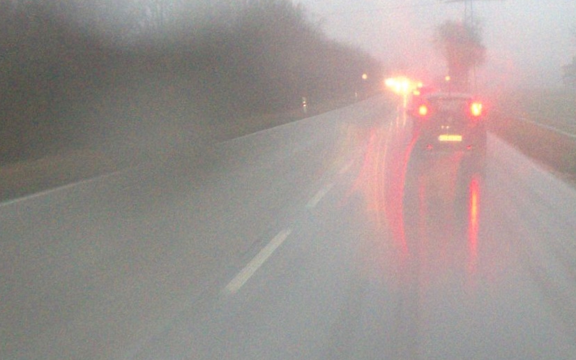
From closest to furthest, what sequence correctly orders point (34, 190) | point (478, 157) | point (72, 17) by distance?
point (34, 190) < point (478, 157) < point (72, 17)

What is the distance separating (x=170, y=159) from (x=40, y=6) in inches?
567

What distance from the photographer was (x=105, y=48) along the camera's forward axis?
1438 inches

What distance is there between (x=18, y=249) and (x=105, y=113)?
2519cm

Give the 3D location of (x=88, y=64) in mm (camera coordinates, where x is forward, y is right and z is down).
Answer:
(36488, -6183, -3495)

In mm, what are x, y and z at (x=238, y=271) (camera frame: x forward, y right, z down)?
(9513, -397, 711)

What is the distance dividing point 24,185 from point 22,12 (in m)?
20.4

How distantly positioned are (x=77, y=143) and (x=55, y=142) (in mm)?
1319

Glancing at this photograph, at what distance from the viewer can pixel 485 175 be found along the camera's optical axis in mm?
23310

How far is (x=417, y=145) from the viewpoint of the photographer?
23399 millimetres

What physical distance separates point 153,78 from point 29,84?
32.4ft

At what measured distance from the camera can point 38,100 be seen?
29489 mm

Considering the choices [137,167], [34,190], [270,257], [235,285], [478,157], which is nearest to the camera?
[235,285]

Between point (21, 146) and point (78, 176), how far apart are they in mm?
11230

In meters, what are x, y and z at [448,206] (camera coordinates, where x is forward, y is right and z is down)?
(23.50, 3.33, 0.55)

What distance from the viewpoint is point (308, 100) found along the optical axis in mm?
60232

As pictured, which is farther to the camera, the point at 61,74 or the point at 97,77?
the point at 97,77

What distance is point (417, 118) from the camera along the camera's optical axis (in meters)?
23.6

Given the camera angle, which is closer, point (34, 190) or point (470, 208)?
point (34, 190)

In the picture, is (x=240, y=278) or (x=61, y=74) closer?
(x=240, y=278)

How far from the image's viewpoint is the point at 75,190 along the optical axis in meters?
17.6

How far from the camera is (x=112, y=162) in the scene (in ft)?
73.1

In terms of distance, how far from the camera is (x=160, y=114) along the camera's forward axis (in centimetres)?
3899
